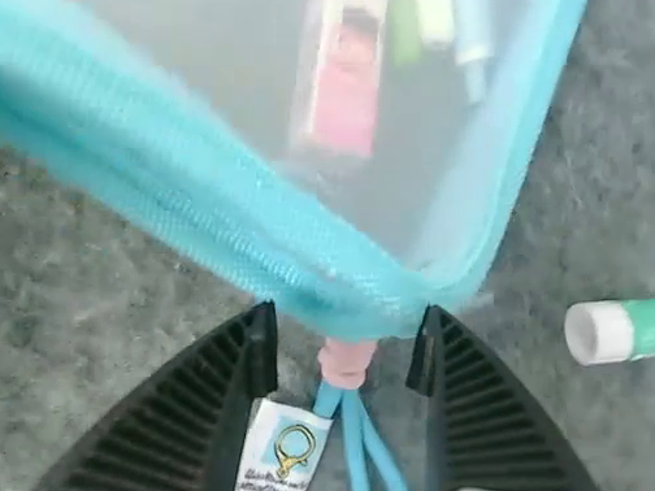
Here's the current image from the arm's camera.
I want to know how far point column 69, row 313 is from the white tag at column 280, row 455. Answer in mm. No need to be exact. Use a full sentence.
The real-world distance between point column 69, row 313 and the white tag at column 280, row 455 is approximately 77 millimetres.
Is it the case that the white tag at column 280, row 455 is closer to the camera than point column 209, row 238? (yes/no)
No
Given point column 69, row 313 and point column 591, row 53, return the one closer to the camera. Use a full sentence.
Weighing point column 69, row 313 against point column 591, row 53 for camera distance, the nearer is point column 69, row 313.
From the camera, how far is point column 191, row 313? Answer in mm. No need to be exact. Use a full sentence.
Point column 191, row 313 lies at roughly 181 millimetres from the camera.
Along the viewing direction, how far away is point column 465, row 104? Answer in mm. No need to be exact. Use a full sentence.
Point column 465, row 104 has a depth from the camera of 192 millimetres.
From the camera, how far is point column 239, row 66? Answer in mm. No need to be exact. Use a full sentence.
From the lens, point column 239, row 66 is about 175 millimetres away.
What is the distance between the camera and point column 355, row 481? Answer in mm. No need to be exact. Use a full sentence.
The distance between the lens and point column 355, row 481 is 191 millimetres.
